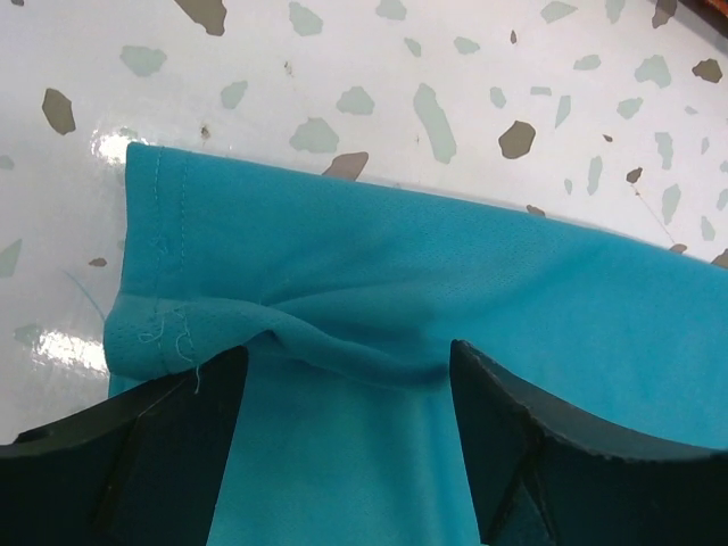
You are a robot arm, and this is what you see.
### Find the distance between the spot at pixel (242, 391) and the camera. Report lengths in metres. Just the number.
0.146

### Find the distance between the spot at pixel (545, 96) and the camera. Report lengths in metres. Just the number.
0.190

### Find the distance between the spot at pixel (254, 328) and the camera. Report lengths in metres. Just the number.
0.112

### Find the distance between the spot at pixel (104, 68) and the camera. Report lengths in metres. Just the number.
0.142

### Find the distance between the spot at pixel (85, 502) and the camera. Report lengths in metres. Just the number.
0.064

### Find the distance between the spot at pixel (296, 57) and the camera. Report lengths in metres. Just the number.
0.159

